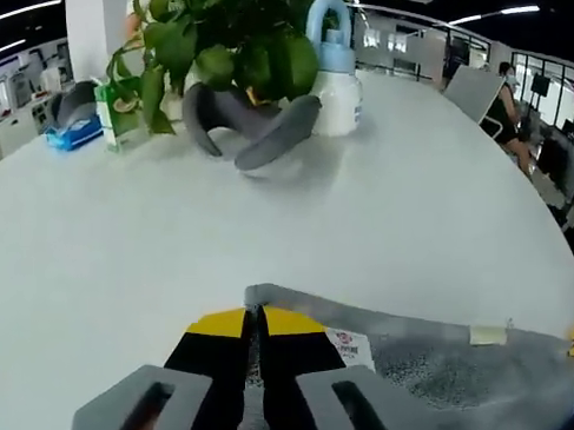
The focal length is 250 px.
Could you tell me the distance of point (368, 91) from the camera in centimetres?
67.0

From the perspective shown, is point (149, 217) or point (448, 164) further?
point (448, 164)

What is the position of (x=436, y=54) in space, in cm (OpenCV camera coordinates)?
(381.7, -376.7, 436.1)

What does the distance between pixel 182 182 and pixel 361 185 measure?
0.630 ft

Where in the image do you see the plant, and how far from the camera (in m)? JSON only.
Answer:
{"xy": [233, 33], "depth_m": 0.231}

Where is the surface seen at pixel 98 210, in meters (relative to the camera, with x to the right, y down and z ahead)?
(-0.194, -0.001, 0.205)

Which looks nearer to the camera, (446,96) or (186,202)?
(186,202)

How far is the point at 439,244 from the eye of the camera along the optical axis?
19.2 centimetres

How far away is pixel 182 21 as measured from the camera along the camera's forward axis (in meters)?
0.206

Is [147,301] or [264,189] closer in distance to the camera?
[147,301]

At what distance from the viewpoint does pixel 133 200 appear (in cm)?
22.1

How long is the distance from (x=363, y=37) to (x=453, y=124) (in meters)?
6.075

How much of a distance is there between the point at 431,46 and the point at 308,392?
6886mm

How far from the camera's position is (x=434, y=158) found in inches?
12.78

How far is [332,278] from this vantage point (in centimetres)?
16.7

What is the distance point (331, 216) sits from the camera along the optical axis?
0.714 ft

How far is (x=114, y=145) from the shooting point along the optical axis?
300 mm

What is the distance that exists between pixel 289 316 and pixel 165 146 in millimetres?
315
